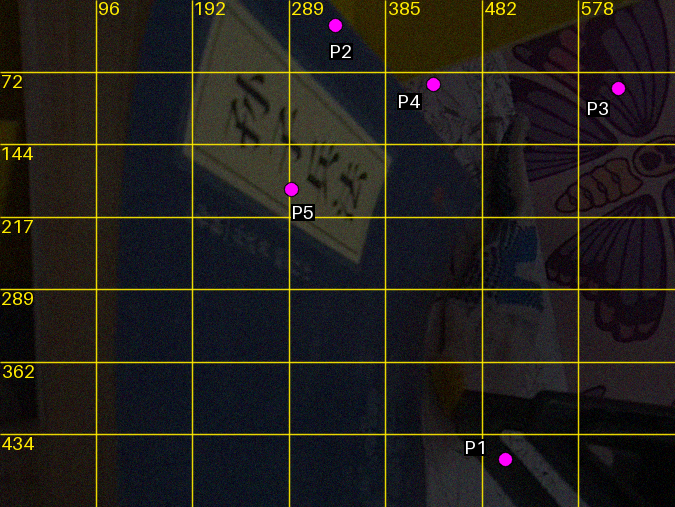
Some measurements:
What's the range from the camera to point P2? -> 145 millimeters.
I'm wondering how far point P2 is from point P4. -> My estimate is 259 millimeters.
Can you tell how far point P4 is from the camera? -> Approximately 396 millimeters.
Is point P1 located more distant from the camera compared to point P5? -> yes
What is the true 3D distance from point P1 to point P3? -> About 393 millimeters, straight-line.
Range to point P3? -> 573 millimeters or so.
